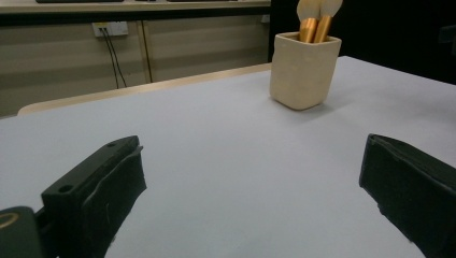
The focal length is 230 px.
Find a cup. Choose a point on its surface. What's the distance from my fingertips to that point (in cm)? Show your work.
Where the fingertips would meet: at (248, 144), depth ≈ 11.4 cm
Cup: at (302, 67), depth ≈ 34.2 cm
Forward = object depth - fingertip depth = 34.2 - 11.4 = 22.8 cm
Right of the fingertips ≈ 10.0 cm
Down from the fingertips ≈ -9.9 cm
Total distance = √(forward² + right² + down²) = √(22.8² + 10.0² + (-9.9)²) = 26.8 cm
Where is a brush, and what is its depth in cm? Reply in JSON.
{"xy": [327, 12], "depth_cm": 36.6}
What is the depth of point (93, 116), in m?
0.36
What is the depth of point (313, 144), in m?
0.31
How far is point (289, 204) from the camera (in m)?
0.23
